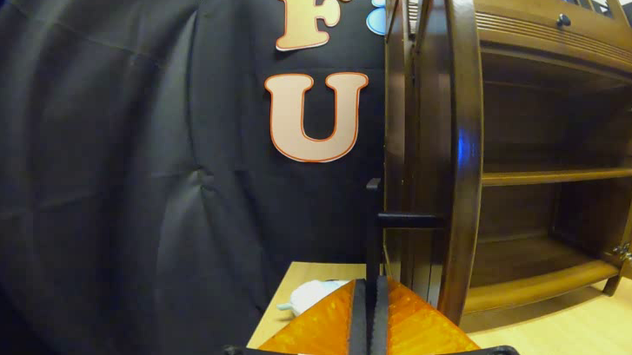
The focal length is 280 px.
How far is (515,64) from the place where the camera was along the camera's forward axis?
35.0 cm

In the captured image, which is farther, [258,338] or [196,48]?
[196,48]

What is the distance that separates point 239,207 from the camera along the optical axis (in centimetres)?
94.7

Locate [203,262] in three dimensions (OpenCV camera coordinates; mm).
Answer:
(-368, 309, 806)

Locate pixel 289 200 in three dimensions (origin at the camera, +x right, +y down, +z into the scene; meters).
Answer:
(-0.096, 0.093, 0.966)

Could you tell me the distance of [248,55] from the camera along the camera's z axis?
2.866 feet

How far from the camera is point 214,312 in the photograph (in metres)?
0.80

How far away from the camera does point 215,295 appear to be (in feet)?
2.70

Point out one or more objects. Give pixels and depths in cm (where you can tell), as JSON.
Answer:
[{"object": "white soft toy", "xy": [309, 295], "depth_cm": 52.0}, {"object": "table", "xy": [583, 349]}]

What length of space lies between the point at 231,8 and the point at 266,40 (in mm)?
240

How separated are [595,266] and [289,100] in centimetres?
106.9

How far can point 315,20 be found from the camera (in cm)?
82.3

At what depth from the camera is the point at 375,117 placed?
0.85 m

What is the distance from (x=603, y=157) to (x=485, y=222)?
41.1cm

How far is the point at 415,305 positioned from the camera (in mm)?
104

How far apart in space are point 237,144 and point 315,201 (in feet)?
1.14

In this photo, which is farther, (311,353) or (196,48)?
(196,48)

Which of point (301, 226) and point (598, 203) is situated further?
point (301, 226)
